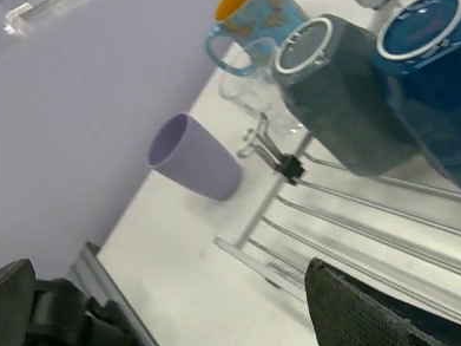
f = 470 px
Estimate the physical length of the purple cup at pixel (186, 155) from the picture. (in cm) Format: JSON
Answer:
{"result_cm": 12}
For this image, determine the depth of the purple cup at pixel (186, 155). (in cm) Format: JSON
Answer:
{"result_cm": 53}
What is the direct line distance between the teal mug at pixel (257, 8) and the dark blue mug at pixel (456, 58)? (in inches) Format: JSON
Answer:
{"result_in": 14}
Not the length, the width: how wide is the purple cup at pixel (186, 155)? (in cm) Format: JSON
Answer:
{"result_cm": 7}
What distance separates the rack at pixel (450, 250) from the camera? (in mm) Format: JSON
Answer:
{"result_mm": 336}
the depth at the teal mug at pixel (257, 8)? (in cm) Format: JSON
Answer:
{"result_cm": 55}
